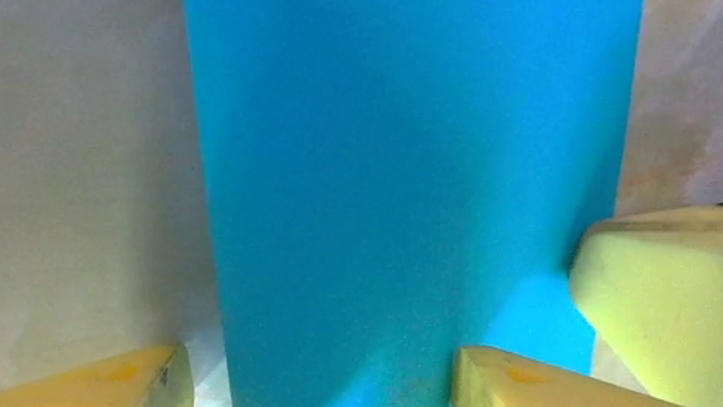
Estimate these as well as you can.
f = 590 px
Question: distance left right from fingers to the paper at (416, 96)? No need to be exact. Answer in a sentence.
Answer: With respect to the gripper tips, the lateral displacement of the paper is 15 mm to the right.

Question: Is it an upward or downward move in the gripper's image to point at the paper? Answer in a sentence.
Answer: To aim directly at the paper, the end effector must shift, in its own camera frame, up.

